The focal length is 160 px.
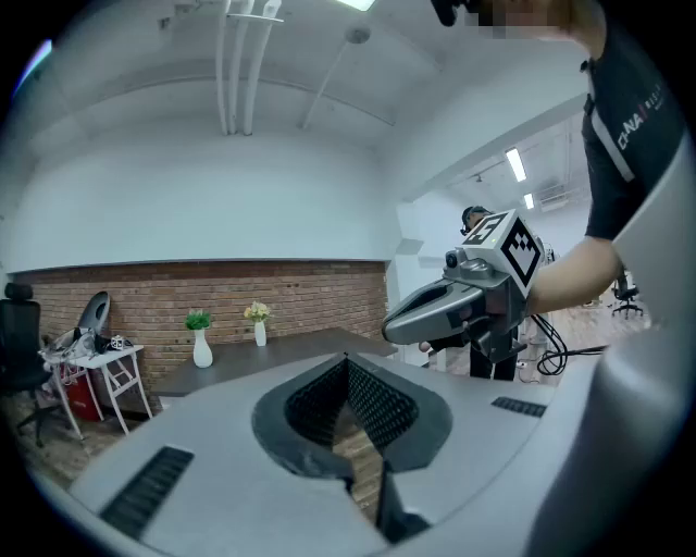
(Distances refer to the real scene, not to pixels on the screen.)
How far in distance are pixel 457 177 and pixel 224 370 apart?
4.272m

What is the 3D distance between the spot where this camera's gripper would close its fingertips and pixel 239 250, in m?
1.399

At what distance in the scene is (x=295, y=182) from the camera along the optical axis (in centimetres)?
147.2

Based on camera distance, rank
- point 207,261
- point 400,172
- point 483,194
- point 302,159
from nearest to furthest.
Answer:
1. point 207,261
2. point 302,159
3. point 400,172
4. point 483,194

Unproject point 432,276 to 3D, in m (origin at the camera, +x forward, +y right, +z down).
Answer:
(2.168, 1.188, 0.021)

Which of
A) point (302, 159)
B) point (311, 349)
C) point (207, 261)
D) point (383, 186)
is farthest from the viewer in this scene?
point (383, 186)

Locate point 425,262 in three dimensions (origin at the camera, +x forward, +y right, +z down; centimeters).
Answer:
(213.4, 107.0, -17.5)

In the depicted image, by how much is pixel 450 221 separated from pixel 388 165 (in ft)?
5.542

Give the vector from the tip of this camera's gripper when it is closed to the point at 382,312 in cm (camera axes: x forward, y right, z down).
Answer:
(179.2, 39.8, 39.3)

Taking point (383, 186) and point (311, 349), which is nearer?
point (311, 349)

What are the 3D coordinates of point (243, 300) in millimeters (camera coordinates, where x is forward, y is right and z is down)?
(1245, -891, 216)

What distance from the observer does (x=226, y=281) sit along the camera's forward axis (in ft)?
3.943

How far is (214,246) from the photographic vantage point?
3.540 ft

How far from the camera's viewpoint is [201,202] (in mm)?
1048

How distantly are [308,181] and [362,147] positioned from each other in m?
1.175

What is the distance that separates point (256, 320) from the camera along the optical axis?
42.89 inches

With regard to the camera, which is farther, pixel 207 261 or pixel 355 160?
pixel 355 160

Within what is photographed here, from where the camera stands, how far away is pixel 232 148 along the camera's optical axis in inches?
47.13

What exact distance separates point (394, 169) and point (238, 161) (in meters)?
1.799

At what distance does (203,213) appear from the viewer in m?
1.055

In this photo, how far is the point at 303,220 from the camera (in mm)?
1462

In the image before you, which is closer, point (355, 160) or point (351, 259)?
point (351, 259)

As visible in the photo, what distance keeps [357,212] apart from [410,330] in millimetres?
1788

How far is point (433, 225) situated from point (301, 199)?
2047 millimetres

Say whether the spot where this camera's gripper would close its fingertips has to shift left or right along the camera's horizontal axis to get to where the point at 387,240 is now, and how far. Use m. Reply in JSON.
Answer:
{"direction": "right", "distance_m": 0.462}

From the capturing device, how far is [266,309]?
3.784ft

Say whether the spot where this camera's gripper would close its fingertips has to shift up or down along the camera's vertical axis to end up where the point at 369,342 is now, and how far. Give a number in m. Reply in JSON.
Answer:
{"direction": "down", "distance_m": 0.409}
